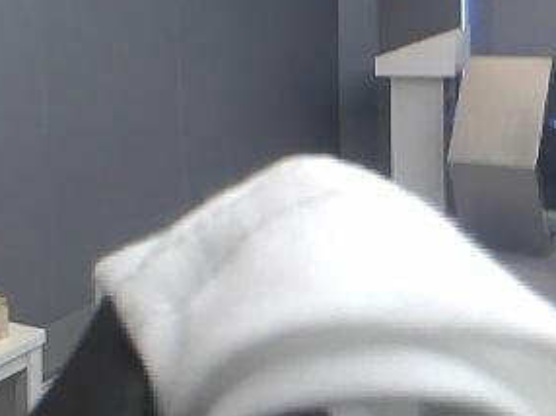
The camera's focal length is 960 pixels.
Question: What is the distance between the camera and the surface at x=148, y=168?
Answer: 14.1 ft

Question: Check the photo: how much farther is the surface at x=457, y=90 than the surface at x=220, y=47?
Answer: 2.5 ft

Question: Is it the case that the surface at x=76, y=22 is closer to the camera than the surface at x=253, y=135? Return a boolean.
Answer: true

Question: Looking at this photo, what's the depth of the surface at x=541, y=245?
Answer: 17.4 ft

Question: Along the viewing direction, how far away is the surface at x=4, y=220?
Answer: 11.3 ft

